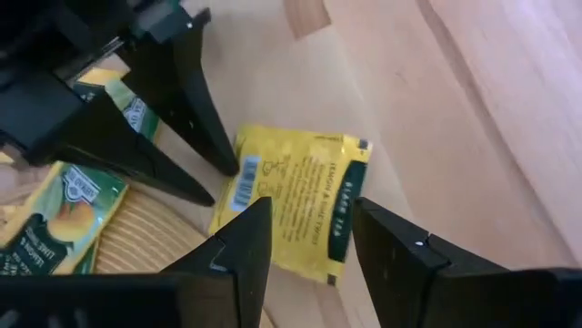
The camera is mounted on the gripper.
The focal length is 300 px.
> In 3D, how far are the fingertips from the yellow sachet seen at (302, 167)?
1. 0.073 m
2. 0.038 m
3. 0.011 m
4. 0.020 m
2
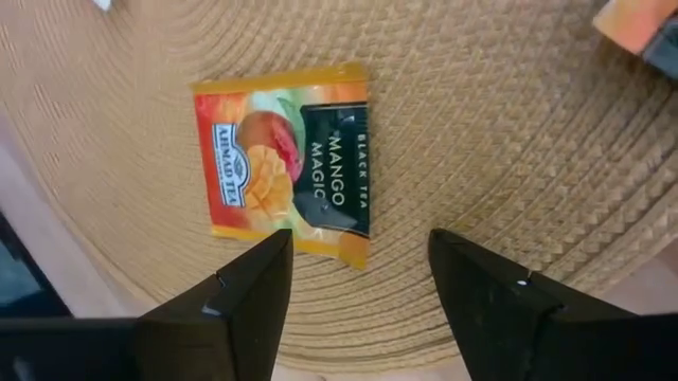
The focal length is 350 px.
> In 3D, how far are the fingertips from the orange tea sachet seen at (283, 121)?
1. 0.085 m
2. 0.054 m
2
